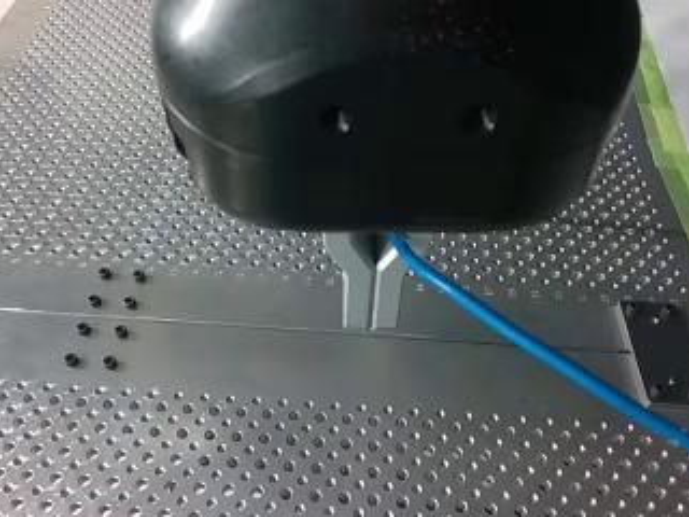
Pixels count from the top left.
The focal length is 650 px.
Query: Give me the range from the camera to the spot at (145, 229). Use inches. Roughly is fine. Digits only.
Result: 24
Query: distance camera the spot at (3, 242)
Use inches. Roughly is fine. Digits only.
Result: 23
Query: The spot at (179, 328) is how far from the camera (inches)? Roughly is fine. Digits only.
Result: 21
